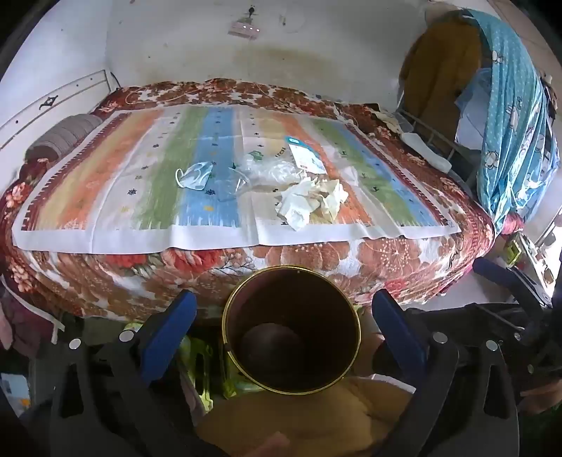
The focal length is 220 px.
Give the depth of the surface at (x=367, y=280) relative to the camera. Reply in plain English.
The depth is 491 millimeters.
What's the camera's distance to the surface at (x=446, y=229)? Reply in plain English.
Close to 561 millimeters.
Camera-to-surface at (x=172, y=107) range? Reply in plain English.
Around 823 millimeters.
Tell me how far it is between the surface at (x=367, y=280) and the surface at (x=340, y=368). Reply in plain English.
Close to 239 millimeters.
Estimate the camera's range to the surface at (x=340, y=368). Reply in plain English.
It's 314 millimeters away.
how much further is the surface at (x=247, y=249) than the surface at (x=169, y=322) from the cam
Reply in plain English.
Around 301 millimeters, I think.
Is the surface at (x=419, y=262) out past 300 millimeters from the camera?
yes
